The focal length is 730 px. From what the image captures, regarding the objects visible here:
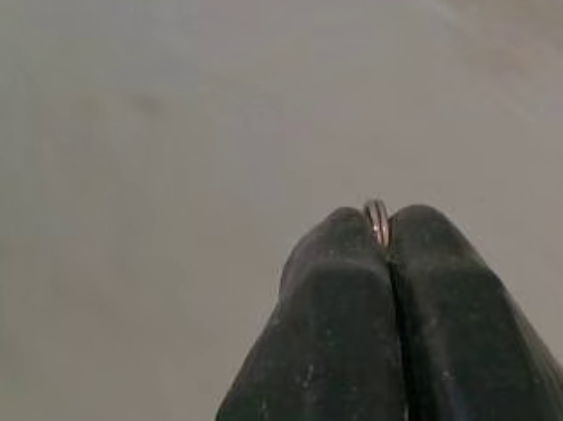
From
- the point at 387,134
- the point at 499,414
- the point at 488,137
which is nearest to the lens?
the point at 499,414

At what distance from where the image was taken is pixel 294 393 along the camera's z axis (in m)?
0.062

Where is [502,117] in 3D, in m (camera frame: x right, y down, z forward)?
(0.097, -0.041, 0.314)

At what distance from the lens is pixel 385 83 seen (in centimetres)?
35.1

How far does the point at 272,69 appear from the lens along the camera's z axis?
0.400 meters

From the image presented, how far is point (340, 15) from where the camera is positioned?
358 millimetres

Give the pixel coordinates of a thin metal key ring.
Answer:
(375, 214)

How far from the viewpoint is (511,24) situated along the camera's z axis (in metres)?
0.298

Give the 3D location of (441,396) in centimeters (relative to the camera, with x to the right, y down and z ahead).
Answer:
(1.4, 1.6, 6.3)

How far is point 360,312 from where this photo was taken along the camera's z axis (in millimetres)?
69

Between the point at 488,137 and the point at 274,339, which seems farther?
the point at 488,137

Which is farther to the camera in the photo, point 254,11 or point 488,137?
point 254,11

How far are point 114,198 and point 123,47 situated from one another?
0.118 meters

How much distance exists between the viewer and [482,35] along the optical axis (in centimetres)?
30.9

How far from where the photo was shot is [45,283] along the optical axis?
0.672 m

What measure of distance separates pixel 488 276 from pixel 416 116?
0.277m

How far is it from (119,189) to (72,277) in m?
0.131

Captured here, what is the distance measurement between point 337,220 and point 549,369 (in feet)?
0.105
